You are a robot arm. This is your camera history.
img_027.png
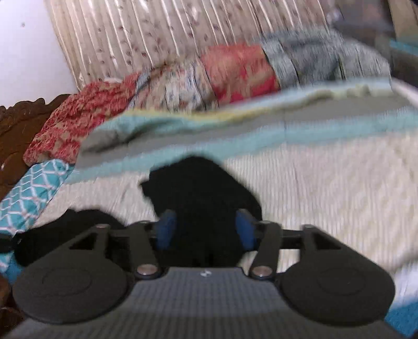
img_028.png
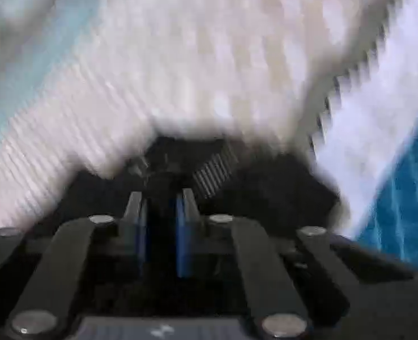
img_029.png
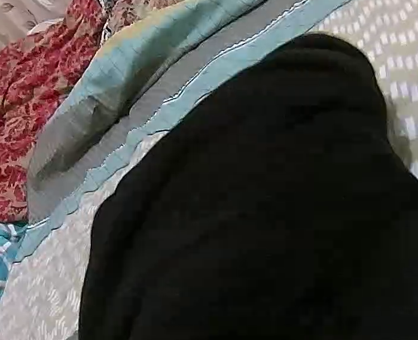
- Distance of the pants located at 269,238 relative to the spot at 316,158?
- 0.035m
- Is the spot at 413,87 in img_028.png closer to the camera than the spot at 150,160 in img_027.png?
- yes
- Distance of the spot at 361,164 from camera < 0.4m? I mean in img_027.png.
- yes
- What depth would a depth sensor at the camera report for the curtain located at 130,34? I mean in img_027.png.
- 1.036m
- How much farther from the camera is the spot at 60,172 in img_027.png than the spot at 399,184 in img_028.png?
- 0.571m
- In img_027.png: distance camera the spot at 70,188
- 0.625m
